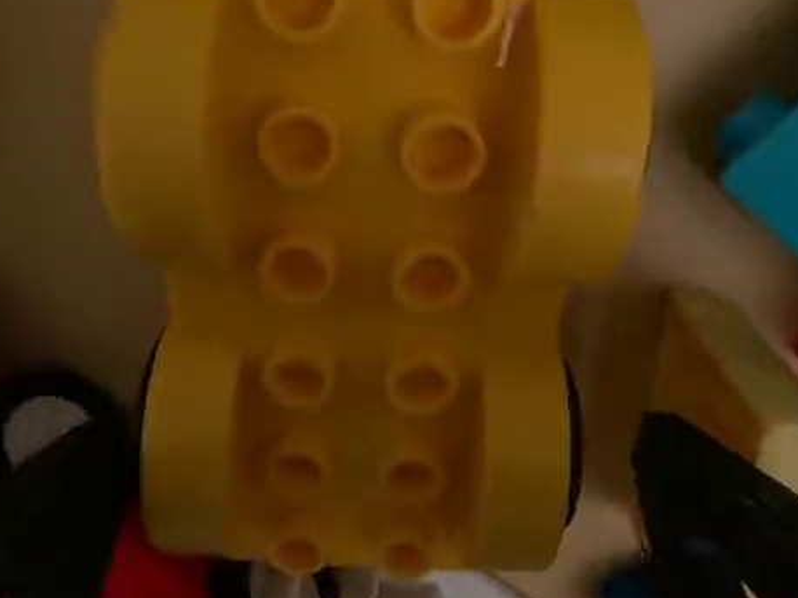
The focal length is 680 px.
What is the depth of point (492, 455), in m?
0.09
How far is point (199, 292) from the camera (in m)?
0.09
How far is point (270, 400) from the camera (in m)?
0.09
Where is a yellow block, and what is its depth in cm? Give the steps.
Location: (375, 126)
Edge pixels: (124, 234), (615, 260)
Span in pixels = sqrt((615 - 124)**2 + (260 - 234)**2) = 492 px
Actual span ~ 5.4 cm
Distance = focal length * actual span / span in pixels = 680 * 5.4 / 492 = 7.5 cm
